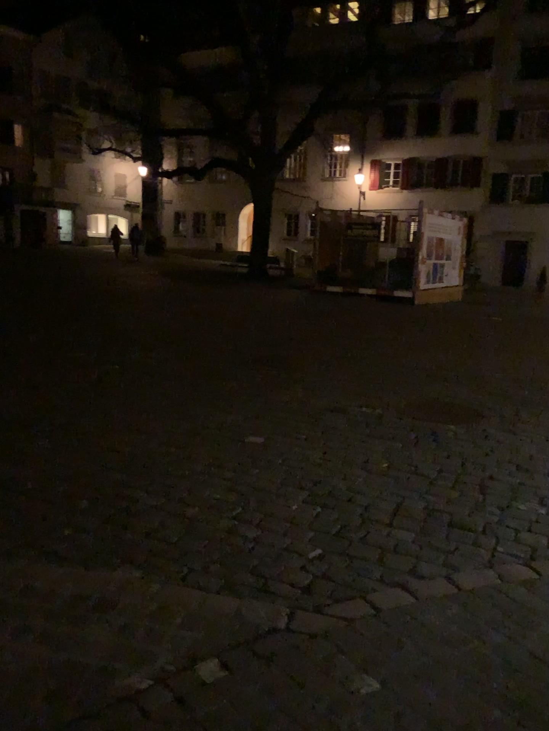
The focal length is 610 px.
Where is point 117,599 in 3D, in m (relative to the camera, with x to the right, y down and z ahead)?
(-0.62, 0.97, 2.42)

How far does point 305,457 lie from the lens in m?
4.14

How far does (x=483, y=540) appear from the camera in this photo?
9.94ft

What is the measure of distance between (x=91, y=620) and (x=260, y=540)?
3.13 ft

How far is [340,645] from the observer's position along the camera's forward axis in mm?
2199

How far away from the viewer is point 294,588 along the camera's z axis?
2.59 m

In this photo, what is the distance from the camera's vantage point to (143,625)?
2.27 metres

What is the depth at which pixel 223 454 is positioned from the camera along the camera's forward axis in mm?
4109

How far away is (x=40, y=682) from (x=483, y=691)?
1433 millimetres

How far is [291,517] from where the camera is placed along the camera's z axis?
3.26 metres

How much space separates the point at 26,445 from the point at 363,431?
96.1 inches

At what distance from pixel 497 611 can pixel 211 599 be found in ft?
3.77

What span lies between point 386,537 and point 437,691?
1115 millimetres

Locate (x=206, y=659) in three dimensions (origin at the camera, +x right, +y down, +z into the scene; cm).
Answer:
(-23, 105, 210)

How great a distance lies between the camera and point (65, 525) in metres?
3.02

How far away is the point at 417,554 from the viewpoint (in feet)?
9.49

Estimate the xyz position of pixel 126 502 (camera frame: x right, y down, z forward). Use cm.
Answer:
(-81, 79, 331)
